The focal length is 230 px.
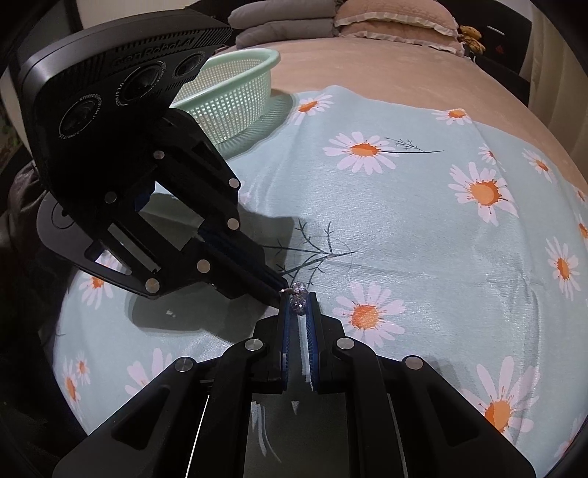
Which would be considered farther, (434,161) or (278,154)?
(278,154)

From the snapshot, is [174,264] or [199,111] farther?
[199,111]

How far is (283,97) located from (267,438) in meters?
0.353

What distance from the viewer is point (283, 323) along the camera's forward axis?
9.2 cm

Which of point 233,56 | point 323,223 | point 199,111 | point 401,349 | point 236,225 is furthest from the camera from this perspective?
point 233,56

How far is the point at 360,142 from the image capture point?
17.5cm

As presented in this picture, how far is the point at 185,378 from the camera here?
5.8cm

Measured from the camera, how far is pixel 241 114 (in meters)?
0.205

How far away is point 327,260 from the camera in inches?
5.12

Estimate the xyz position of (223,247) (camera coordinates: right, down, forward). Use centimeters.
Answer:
(-3.7, 0.1, 11.6)

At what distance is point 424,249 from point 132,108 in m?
0.167

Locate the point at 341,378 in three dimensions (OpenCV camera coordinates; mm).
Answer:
(17, 46, 67)

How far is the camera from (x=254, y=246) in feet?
0.426

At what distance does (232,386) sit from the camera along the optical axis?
5.8 cm

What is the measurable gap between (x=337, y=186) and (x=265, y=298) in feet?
0.301

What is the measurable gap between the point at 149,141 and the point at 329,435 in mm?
178

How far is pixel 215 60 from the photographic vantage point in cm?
25.0
